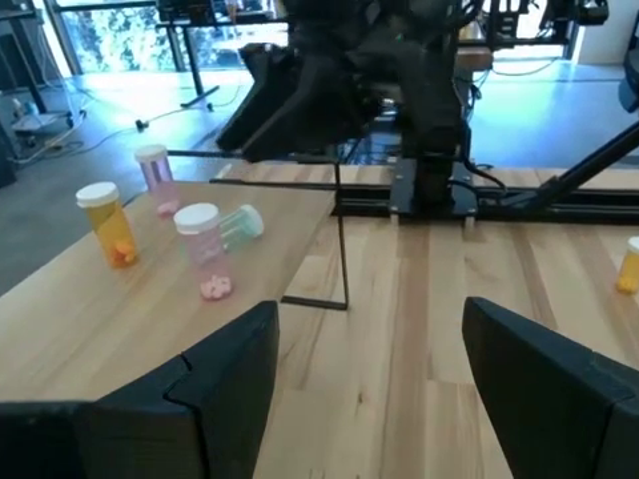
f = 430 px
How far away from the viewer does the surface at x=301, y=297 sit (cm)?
52 cm

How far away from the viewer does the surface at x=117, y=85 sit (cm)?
506 cm

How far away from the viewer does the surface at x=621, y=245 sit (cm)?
55 cm

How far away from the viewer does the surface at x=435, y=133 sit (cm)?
56 cm

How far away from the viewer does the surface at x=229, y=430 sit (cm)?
7 cm

